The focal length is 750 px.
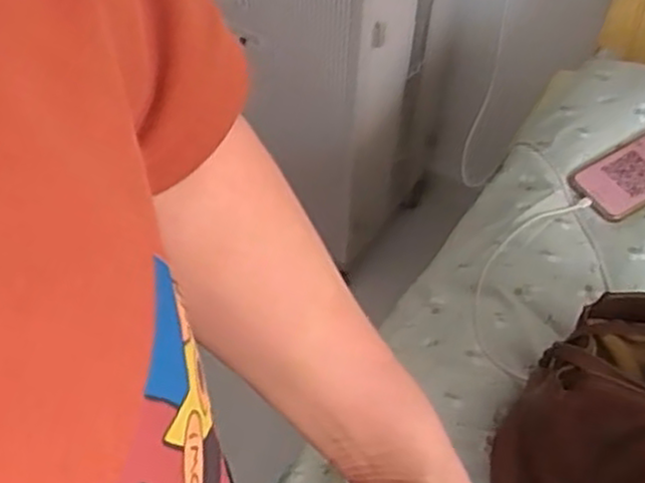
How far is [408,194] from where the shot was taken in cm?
165.7

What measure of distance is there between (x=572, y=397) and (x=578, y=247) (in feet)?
0.972

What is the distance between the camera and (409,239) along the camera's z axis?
5.468ft

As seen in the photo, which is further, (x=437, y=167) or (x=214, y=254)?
(x=437, y=167)

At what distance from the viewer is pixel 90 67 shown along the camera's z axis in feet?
0.620

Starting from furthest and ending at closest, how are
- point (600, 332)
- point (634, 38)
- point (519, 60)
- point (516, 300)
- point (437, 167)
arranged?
point (437, 167), point (519, 60), point (634, 38), point (516, 300), point (600, 332)

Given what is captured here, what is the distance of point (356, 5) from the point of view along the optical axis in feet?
3.335

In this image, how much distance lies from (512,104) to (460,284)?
0.705 metres

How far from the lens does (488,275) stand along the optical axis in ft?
2.710

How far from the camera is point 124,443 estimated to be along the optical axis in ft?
0.589

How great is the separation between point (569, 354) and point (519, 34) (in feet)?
2.912

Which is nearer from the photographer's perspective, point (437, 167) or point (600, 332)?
point (600, 332)

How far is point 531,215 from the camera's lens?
0.865m

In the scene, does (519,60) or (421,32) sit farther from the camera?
(519,60)

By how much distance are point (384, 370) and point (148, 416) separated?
0.594 feet

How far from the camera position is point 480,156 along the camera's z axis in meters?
1.490

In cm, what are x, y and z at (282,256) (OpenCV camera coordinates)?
(-1.8, 0.6, 33.0)

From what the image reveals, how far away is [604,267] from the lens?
33.01 inches

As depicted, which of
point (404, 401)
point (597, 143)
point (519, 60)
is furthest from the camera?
point (519, 60)

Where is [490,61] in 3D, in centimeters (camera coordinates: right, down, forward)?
(31.1, -33.4, 139.9)

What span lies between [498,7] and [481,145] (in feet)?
0.907

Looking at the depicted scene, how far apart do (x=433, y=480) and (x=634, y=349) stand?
39.6cm

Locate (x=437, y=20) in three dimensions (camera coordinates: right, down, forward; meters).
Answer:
(0.208, -0.398, 1.357)
